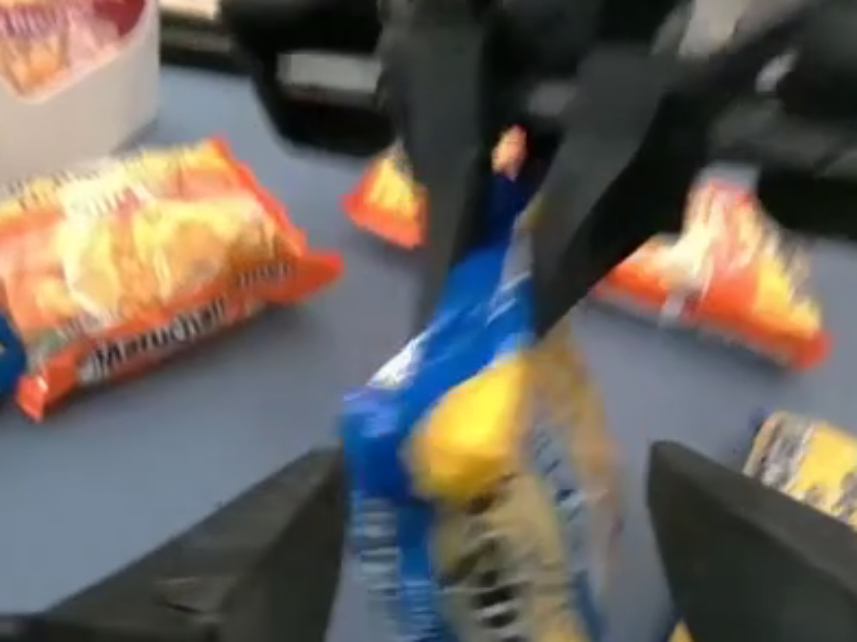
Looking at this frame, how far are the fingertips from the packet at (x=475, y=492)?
About 0.2 inches
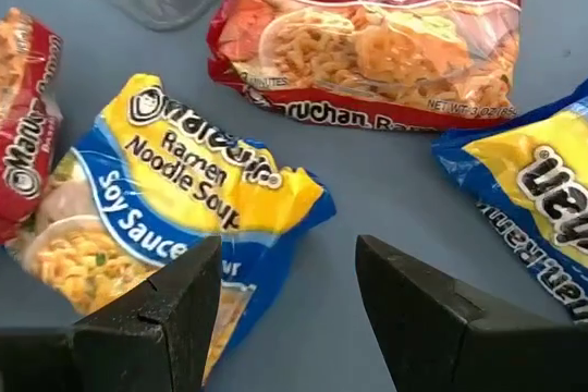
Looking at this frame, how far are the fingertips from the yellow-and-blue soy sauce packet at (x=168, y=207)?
About 2.2 inches
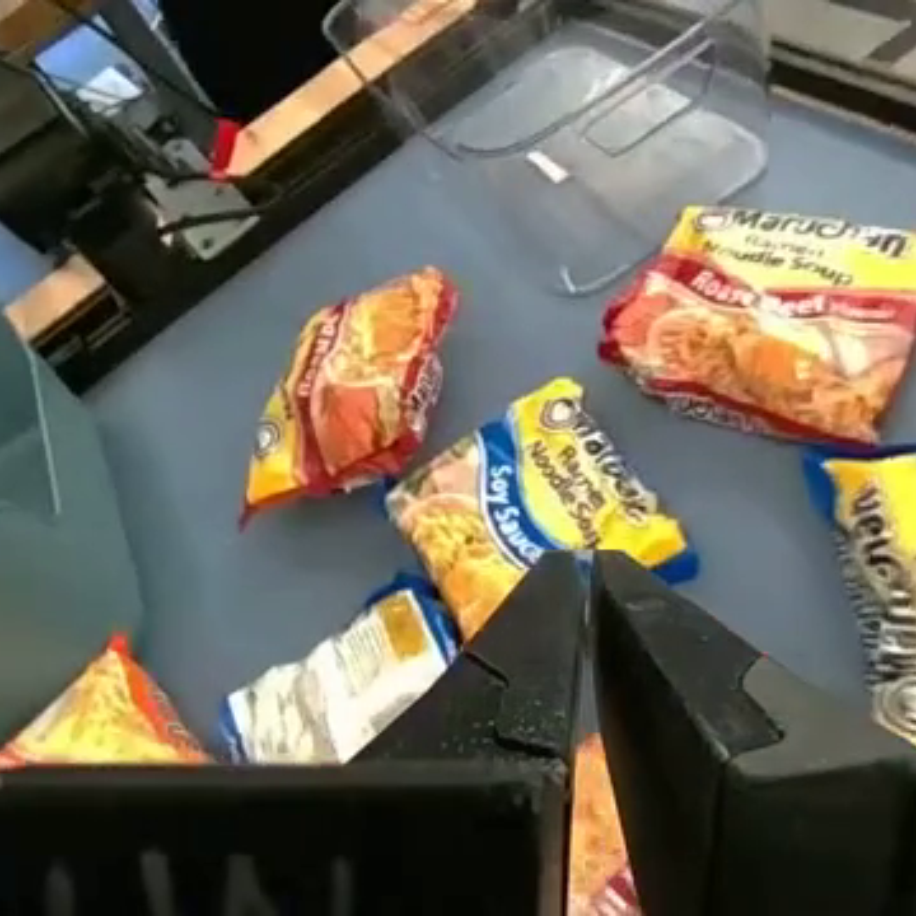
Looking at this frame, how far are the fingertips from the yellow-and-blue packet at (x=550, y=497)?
About 9.0 inches
